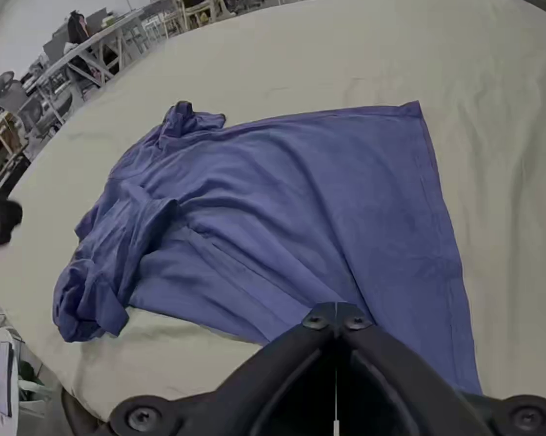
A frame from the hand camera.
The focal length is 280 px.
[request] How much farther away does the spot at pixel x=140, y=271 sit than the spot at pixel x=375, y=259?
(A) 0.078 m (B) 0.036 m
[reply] A
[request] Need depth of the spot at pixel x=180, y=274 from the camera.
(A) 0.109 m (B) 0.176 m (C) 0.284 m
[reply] C
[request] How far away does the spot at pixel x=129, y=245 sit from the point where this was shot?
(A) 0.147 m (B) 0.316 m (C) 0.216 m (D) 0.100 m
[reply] B
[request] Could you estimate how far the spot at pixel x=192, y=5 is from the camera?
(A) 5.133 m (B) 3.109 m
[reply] B
